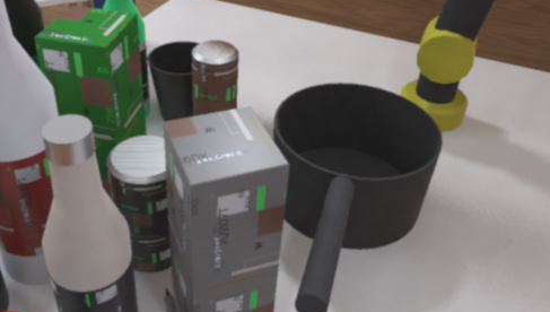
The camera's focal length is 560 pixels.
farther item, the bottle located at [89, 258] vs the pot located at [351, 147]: The pot
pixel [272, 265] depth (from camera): 445 mm
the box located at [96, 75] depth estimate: 498 mm
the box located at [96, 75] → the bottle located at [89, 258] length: 199 mm
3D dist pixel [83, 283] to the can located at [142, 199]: 113 mm
